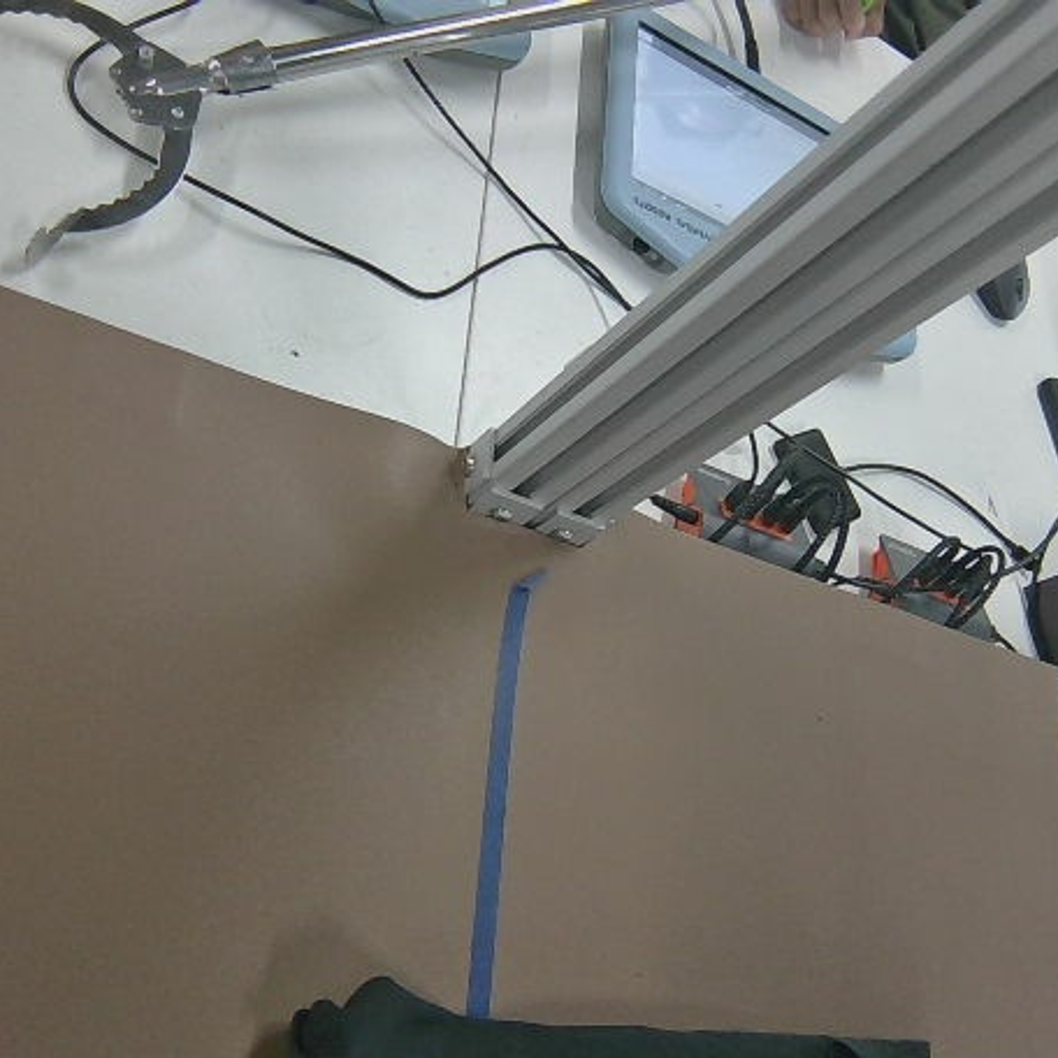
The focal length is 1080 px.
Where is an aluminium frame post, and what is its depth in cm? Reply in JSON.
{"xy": [857, 258], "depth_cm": 32.3}
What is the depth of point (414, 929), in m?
0.407
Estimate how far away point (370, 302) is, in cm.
62.7
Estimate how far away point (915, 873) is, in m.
0.559
